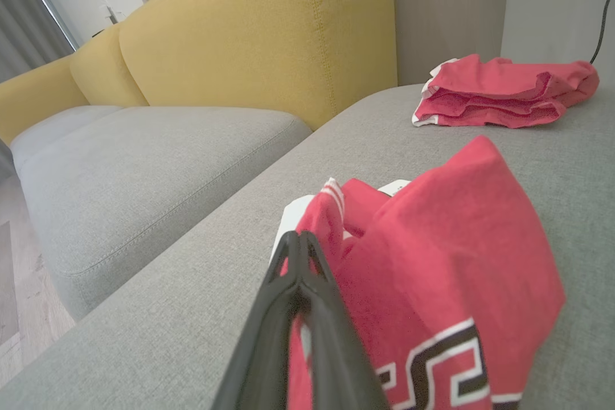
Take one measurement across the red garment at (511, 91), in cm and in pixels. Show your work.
Physical size ≈ 18.2 cm
Edges: (424, 89), (593, 93)
Size in pixels = √((593 - 424)² + (93 - 89)²) = 169 px
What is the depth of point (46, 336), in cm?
80.2
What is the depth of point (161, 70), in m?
1.02
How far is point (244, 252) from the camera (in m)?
0.24
